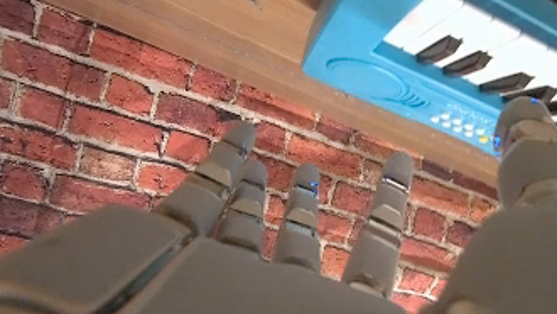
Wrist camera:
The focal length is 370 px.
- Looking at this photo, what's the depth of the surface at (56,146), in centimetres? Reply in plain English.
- The surface at (56,146) sits 80.4 centimetres from the camera.
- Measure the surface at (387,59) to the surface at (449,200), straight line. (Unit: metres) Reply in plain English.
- From the surface at (387,59) to the surface at (449,200) it is 0.753 metres.
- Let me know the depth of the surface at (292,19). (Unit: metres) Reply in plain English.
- The camera is separated from the surface at (292,19) by 0.351 metres.
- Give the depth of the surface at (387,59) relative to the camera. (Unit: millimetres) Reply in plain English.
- From the viewpoint of this photo, the surface at (387,59) is 224 millimetres away.
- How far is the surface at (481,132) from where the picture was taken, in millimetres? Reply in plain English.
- Measured from the camera, the surface at (481,132) is 274 millimetres away.
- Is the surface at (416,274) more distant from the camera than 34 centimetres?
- Yep.
